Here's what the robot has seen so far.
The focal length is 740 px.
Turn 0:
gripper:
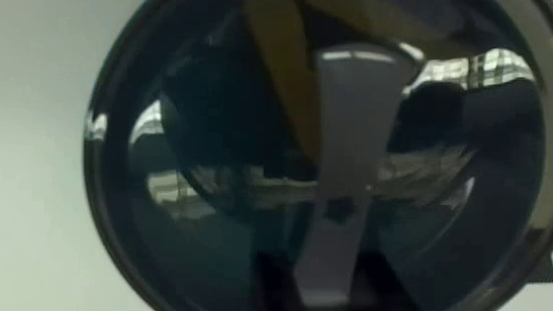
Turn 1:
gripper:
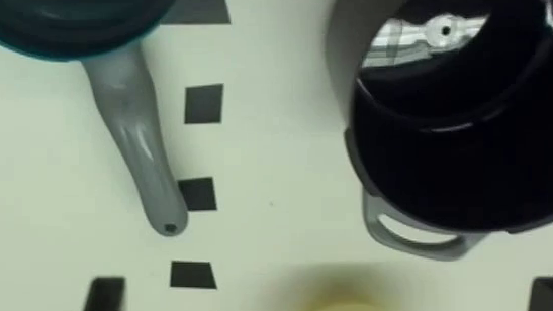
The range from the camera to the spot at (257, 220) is 39 cm.
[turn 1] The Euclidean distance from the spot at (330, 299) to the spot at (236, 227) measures 7 cm.
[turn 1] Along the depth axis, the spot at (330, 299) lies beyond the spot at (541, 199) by 11 cm.
